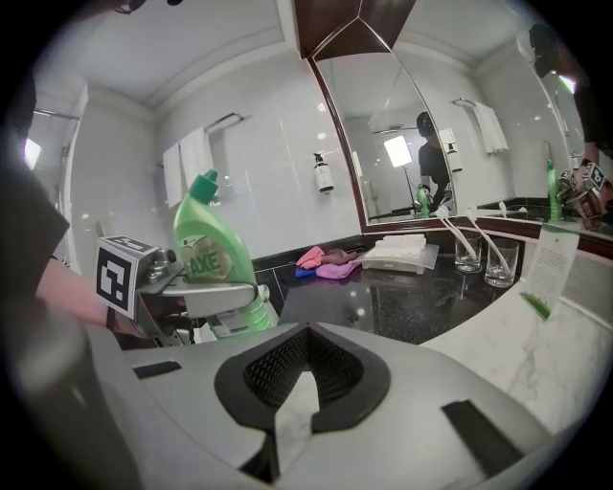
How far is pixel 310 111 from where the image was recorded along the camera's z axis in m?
0.569

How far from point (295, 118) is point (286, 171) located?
0.291 m

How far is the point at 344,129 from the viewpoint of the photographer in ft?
1.842

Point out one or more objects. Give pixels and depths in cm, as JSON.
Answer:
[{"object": "green plastic toilet-cleaner bottle", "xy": [215, 254], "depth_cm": 15.4}]

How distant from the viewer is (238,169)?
0.645 m

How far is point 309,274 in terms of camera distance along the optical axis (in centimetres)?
58.3

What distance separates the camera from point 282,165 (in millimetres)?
632

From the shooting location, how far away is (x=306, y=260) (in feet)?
2.070

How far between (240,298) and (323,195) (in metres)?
0.594

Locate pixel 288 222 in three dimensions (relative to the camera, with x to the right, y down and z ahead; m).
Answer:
(-0.091, -0.109, 0.681)

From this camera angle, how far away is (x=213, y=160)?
63.9 cm

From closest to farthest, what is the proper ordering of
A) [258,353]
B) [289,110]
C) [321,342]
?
[258,353]
[321,342]
[289,110]

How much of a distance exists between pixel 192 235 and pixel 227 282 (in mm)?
71

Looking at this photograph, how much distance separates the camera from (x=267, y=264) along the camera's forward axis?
0.727 m

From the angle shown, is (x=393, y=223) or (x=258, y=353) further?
(x=393, y=223)

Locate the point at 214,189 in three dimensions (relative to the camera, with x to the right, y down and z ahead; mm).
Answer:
(-119, -71, 159)

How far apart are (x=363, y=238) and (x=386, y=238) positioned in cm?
13.8

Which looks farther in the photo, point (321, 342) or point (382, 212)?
point (382, 212)
